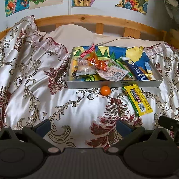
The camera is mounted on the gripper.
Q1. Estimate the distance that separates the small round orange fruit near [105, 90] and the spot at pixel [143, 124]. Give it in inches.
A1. about 6.1 inches

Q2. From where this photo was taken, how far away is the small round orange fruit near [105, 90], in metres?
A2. about 0.311 metres

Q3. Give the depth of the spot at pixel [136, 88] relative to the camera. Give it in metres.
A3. about 0.304 metres

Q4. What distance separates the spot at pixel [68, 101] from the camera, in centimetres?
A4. about 28.8 centimetres

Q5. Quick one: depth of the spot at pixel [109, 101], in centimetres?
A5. about 28.7 centimetres

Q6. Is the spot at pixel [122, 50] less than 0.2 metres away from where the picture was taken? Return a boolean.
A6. false

